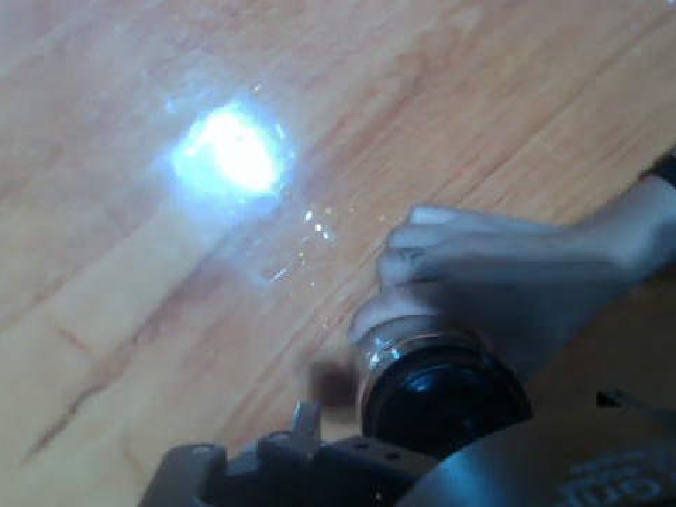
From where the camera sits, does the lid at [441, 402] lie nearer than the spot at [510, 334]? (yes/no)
Yes
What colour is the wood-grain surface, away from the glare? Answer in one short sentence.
It is light brown.
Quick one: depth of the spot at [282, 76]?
0.341 m
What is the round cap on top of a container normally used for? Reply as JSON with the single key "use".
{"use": "closing the container to keep its contents in"}
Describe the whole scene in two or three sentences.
A person's hand rests by a clear container with a round black top, over a surface with a wood-grain look. A very bright patch of glare shines on the surface, with a few small glints near it. Dark parts of a gripper show along the bottom edge.
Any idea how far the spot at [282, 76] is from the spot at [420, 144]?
0.082 m
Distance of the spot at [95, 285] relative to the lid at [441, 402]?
0.207 m
